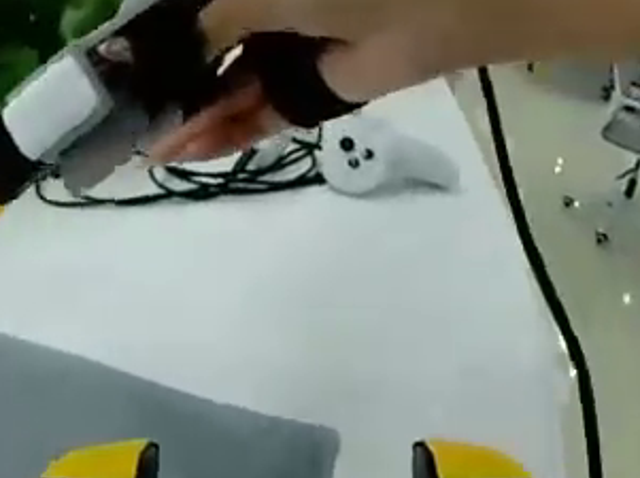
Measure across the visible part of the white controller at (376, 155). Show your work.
True size ≈ 12.2 cm
Opposite edges: (320, 155), (445, 155)
Size in the image = 445 - 320 = 125 px
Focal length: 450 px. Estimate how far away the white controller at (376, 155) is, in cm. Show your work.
Depth = focal length * true size / size in the image = 450 * 12.2 / 125 = 43.9 cm
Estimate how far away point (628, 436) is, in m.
1.041
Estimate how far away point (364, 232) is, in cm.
36.2
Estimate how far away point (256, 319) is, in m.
0.272
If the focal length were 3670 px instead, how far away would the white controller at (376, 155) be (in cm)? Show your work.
Depth = focal length * true size / size in the image = 3670 * 12.2 / 125 = 358.2 cm
